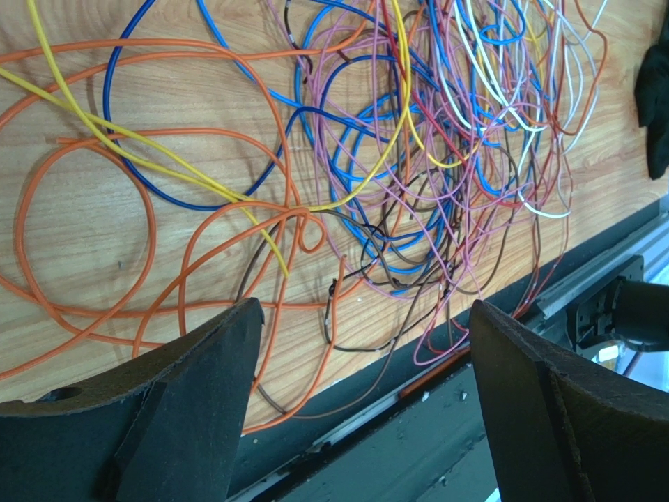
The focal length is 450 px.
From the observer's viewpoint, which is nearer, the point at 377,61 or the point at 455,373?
the point at 377,61

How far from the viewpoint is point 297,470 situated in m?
0.23

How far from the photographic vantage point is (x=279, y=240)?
185 millimetres

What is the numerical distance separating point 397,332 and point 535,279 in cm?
16.9

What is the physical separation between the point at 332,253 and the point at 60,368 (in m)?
0.12

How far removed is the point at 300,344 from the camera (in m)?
0.21

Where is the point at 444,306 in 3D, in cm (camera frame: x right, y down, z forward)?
(7.0, 3.5, 28.2)

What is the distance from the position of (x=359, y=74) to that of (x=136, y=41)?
0.11 m

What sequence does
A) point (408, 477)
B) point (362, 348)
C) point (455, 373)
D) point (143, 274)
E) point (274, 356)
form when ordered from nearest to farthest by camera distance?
point (143, 274) → point (274, 356) → point (362, 348) → point (408, 477) → point (455, 373)

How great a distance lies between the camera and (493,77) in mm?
252

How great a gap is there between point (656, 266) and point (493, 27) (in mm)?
493

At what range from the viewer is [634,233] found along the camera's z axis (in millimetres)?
556

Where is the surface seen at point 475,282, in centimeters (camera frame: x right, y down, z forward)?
(9.6, 2.1, 30.2)

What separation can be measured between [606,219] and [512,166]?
0.23m

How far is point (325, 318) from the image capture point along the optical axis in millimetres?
218

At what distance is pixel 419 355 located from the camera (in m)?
0.28

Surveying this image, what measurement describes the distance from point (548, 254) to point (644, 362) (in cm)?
36.8

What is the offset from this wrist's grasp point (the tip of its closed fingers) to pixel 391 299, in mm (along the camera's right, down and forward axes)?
(22, 7, 103)

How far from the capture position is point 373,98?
21.6 cm

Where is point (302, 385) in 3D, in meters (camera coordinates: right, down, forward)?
(-0.015, 0.064, 0.217)

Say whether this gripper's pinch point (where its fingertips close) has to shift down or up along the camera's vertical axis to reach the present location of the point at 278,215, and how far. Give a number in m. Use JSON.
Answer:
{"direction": "up", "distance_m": 0.035}

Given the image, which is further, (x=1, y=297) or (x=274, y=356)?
(x=274, y=356)

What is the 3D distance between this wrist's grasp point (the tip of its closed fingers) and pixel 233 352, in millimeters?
48

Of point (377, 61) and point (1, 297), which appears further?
point (377, 61)

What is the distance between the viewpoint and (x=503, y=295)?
1.111 ft

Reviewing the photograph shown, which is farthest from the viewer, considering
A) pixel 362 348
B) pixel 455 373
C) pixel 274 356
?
pixel 455 373

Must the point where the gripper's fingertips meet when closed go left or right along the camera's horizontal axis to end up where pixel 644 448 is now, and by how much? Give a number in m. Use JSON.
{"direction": "right", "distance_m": 0.028}
